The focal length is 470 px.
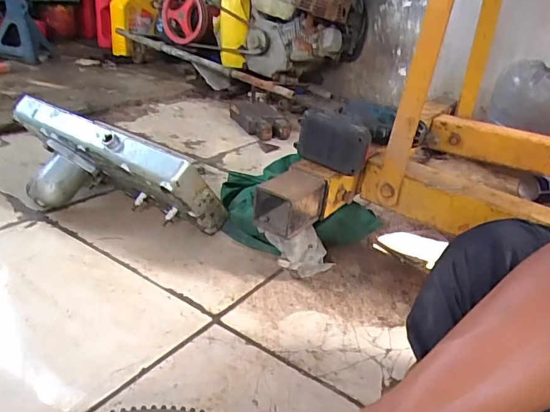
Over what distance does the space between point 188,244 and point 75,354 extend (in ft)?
0.894

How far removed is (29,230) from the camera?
77.0 cm

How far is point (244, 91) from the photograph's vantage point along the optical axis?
5.376 feet

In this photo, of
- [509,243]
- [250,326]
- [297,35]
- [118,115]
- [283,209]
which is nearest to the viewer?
[509,243]

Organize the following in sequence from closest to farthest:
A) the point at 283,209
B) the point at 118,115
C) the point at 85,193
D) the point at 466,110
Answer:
the point at 283,209
the point at 85,193
the point at 466,110
the point at 118,115

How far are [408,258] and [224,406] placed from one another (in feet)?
1.473

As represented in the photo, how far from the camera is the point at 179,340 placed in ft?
1.967

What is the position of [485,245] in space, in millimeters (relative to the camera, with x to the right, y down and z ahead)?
(196, 37, 435)

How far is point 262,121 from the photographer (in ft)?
4.272

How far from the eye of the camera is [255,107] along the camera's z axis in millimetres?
1376

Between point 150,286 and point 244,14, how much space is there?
1.096 meters

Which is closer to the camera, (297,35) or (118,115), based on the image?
(118,115)

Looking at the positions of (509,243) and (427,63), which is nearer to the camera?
(509,243)

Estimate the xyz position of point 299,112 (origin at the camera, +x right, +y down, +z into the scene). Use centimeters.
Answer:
(8.2, -31.0, 156.1)

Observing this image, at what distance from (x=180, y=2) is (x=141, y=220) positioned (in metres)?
0.931

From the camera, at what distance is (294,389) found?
0.550 m

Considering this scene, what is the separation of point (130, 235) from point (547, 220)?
63.5 centimetres

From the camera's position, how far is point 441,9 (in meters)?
0.652

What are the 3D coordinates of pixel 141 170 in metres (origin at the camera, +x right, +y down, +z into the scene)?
(-0.202, -0.054, 0.721)

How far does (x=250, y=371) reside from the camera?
56.5cm

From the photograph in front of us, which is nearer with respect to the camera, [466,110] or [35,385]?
[35,385]

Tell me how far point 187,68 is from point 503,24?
3.435ft

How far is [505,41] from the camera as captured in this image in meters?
1.287
